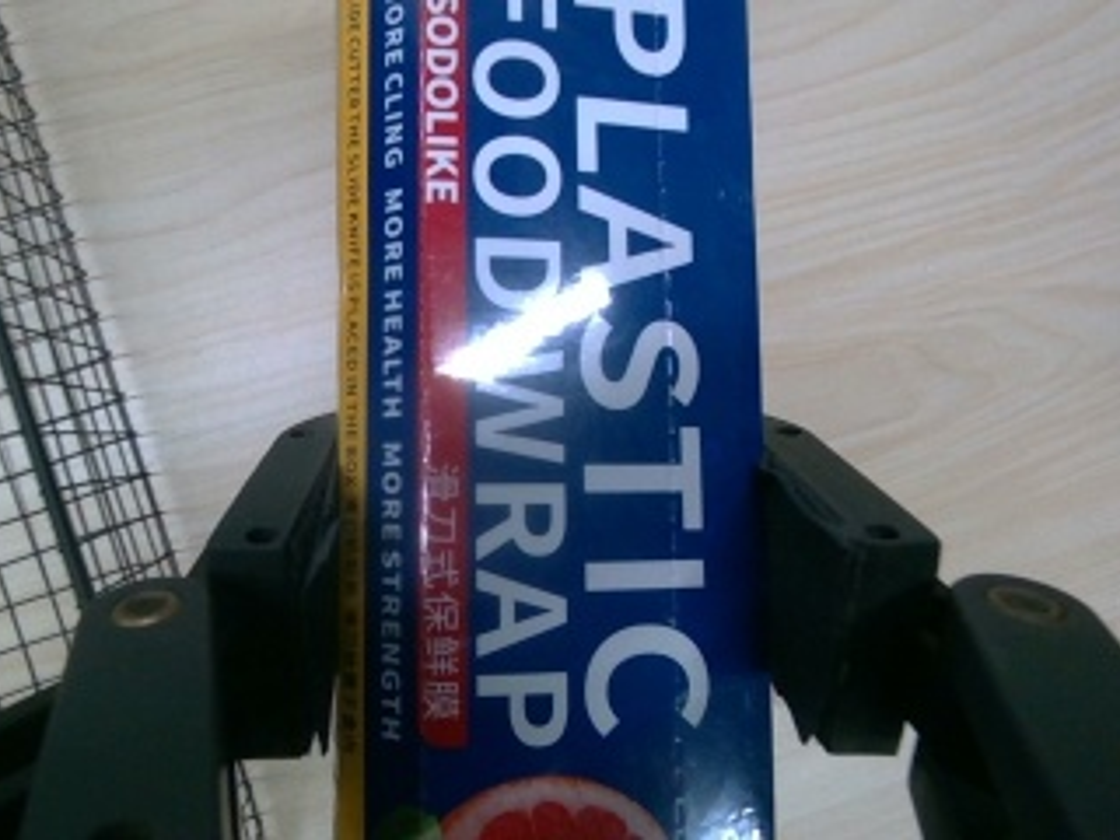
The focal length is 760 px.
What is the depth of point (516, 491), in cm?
8.3
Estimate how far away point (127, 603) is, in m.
0.067
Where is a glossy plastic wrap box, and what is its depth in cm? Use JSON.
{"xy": [554, 701], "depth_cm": 8.0}
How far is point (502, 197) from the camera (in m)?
0.087
